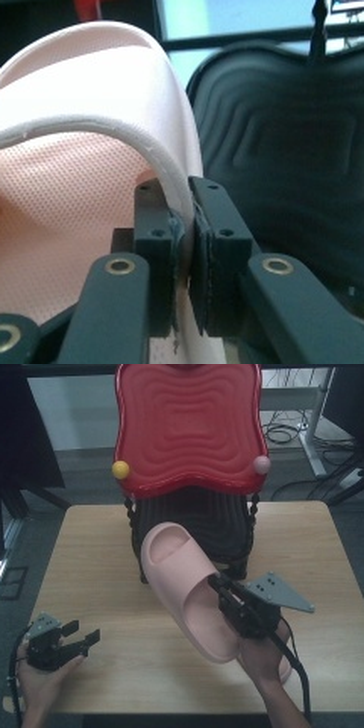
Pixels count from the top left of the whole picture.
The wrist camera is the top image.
Q: Please report the distance between the lens and the sandal at (42, 212).
1) 73 mm
2) 159 mm
A: 2) 159 mm
Q: Please give distance of the sandal at (42, 212) from the spot at (240, 61).
1) 191 mm
2) 350 mm
3) 104 mm
A: 2) 350 mm
Q: How far does the spot at (224, 59) lie from the point of view of this shot?
1) 454 mm
2) 727 mm
A: 1) 454 mm
Q: Could you work out the distance between the spot at (224, 59) and the spot at (46, 195)?
1) 350 mm
2) 216 mm
A: 1) 350 mm
Q: In this picture, how far from the camera is the spot at (312, 98)?
1) 253 mm
2) 109 mm
3) 385 mm
4) 166 mm
A: 3) 385 mm
Q: Need depth of the spot at (240, 61) from the camera.
1) 628 mm
2) 443 mm
3) 890 mm
4) 312 mm
A: 2) 443 mm
Q: Which has the lower depth value, the spot at (286, 168) or the spot at (96, 279)?
1) the spot at (286, 168)
2) the spot at (96, 279)
A: 2) the spot at (96, 279)
Q: how far is it the spot at (312, 98) to the spot at (57, 99)
1) 343 mm
2) 573 mm
A: 1) 343 mm
